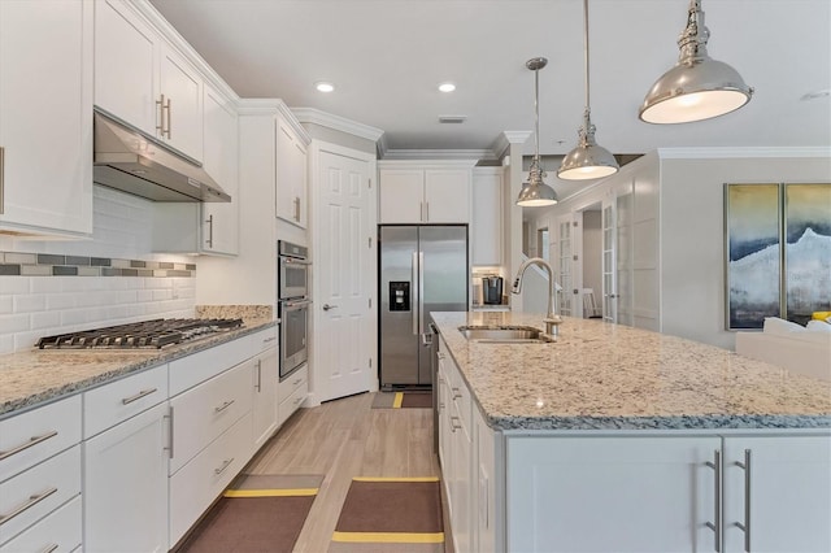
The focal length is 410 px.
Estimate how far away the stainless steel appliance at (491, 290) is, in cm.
477.3
